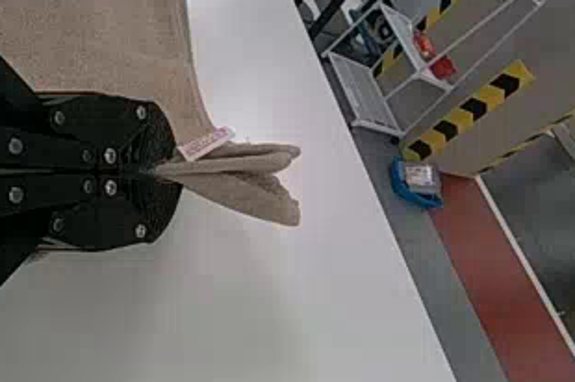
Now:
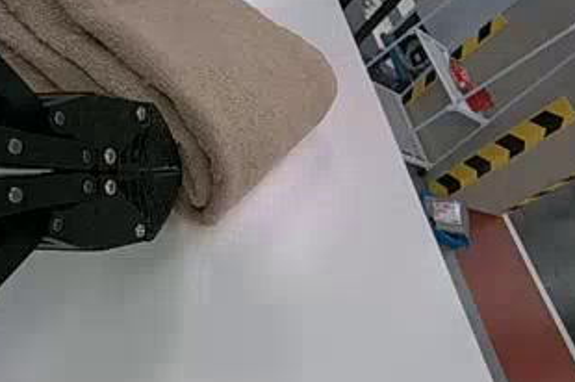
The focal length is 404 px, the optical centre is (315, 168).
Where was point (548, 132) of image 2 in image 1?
[507, 94]
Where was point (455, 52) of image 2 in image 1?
[419, 24]
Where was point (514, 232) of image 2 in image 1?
[487, 192]
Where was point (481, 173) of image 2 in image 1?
[449, 137]
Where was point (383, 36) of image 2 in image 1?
[351, 12]
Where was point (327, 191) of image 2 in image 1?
[268, 123]
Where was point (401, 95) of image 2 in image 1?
[372, 69]
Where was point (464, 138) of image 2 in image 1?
[431, 105]
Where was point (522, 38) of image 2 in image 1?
[479, 5]
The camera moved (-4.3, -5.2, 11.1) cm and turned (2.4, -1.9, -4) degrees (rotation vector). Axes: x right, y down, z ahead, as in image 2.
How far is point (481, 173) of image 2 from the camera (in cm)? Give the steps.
Same point in image 1: (449, 137)
Lens distortion: small
Corrected for the turn = (449, 137) rotated by (-2.4, 1.9, 4) degrees = (465, 164)
Parallax in x = 465 - 481 = -16 px
Pixels from centre = 465 - 315 = 150 px
Depth = (focal length * move right - pixels from centre * move ahead) / parallax = (404 * (-4.3) - 150 * 11.1) / (-16) = (-1737.2 - 1665) / (-16) = -3402.2 / (-16) = 212.6 cm
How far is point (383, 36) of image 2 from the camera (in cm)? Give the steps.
Same point in image 1: (351, 12)
Lens distortion: small
Corrected for the turn = (351, 12) rotated by (-2.4, 1.9, 4) degrees = (374, 34)
Parallax in x = 374 - 383 = -9 px, too small to triangulate
Depth by eye ≈ 282.2 cm
